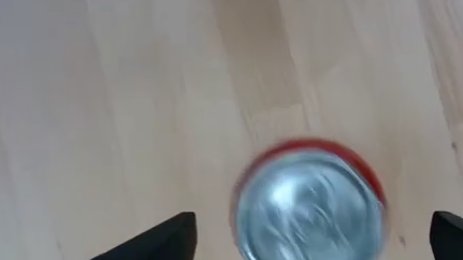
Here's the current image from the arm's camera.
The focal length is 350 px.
Relative to the TCP, is the can off to the right? Yes or no?
Answer: Yes
I need the approach-axis distance from the fingertips to the can. Measure in cm. No need to be exact.
Answer: 12 cm
